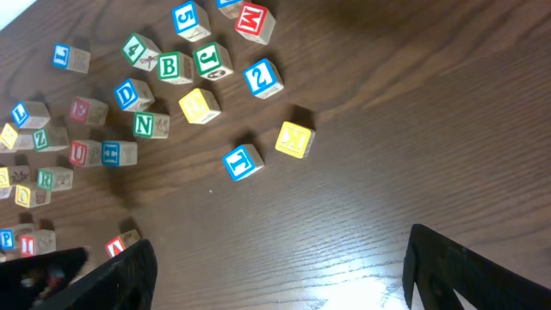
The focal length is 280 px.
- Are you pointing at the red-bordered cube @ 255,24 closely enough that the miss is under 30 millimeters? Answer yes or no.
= No.
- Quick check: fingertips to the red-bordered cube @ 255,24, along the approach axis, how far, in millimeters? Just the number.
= 246
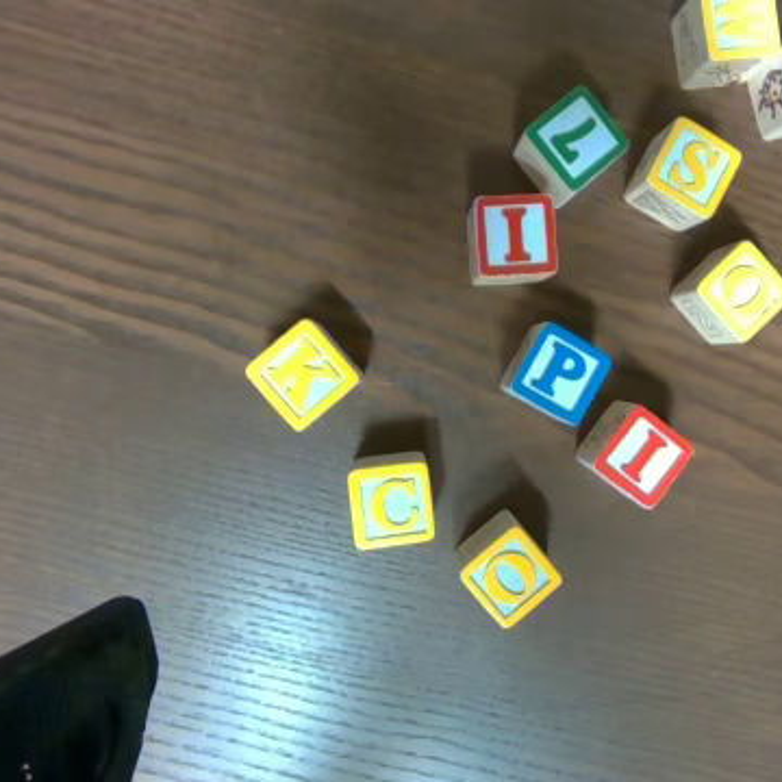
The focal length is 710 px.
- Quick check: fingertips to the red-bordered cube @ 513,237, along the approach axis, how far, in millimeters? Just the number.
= 189
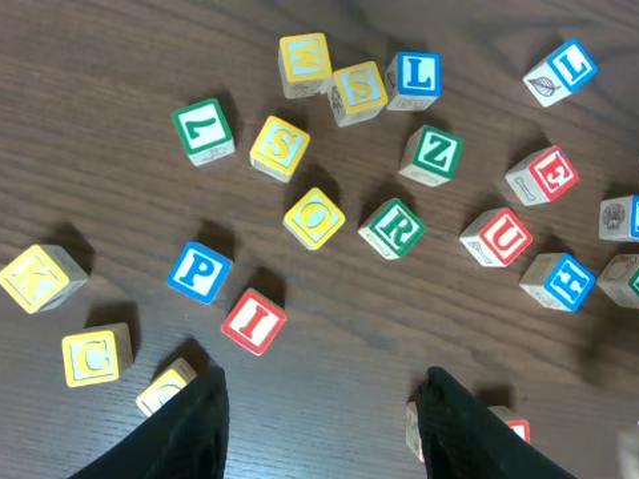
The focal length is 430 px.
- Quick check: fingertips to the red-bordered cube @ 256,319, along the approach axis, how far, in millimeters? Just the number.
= 147
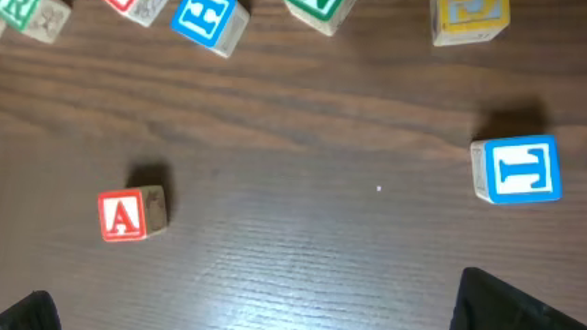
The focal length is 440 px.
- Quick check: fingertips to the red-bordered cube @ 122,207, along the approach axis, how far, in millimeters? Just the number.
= 152
